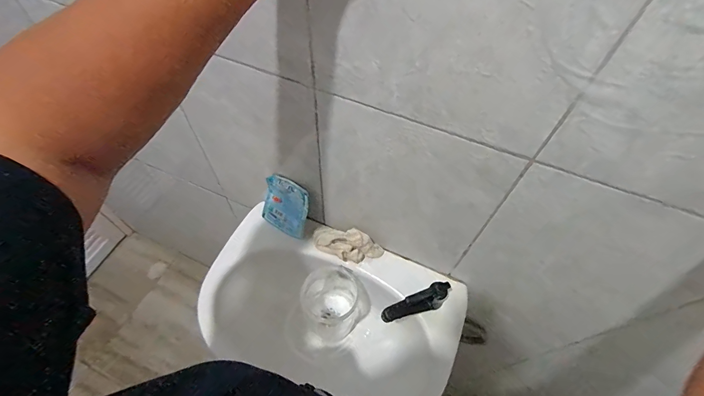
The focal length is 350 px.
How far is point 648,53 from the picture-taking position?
0.788 ft

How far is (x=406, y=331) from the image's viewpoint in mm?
660

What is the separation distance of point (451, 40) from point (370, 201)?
0.957ft

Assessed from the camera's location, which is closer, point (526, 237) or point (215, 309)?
point (526, 237)

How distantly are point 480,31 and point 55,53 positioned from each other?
0.946 ft

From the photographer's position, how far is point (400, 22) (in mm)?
296

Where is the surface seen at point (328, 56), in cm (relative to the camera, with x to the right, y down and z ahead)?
(-2.5, -14.5, 35.9)

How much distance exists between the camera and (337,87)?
0.39 m

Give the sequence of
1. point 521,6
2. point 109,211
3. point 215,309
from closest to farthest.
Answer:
point 521,6 → point 215,309 → point 109,211

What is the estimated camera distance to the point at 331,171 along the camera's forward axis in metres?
0.51

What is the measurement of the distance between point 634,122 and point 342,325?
0.56 metres

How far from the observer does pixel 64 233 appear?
235 mm

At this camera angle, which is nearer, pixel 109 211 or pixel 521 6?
pixel 521 6

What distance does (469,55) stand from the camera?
294 millimetres

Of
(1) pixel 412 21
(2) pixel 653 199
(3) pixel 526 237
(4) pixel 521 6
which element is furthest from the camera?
(3) pixel 526 237

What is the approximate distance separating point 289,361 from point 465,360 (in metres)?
0.69

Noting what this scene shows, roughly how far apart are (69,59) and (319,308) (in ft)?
1.96

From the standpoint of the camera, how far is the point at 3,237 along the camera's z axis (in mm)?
212

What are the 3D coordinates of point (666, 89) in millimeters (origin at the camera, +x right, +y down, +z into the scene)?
(227, -78, 253)

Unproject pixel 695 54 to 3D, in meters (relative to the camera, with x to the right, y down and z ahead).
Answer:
(0.225, -0.094, 0.229)

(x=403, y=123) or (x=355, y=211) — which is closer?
(x=403, y=123)

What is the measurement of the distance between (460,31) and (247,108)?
325mm

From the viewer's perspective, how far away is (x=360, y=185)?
51.9 cm
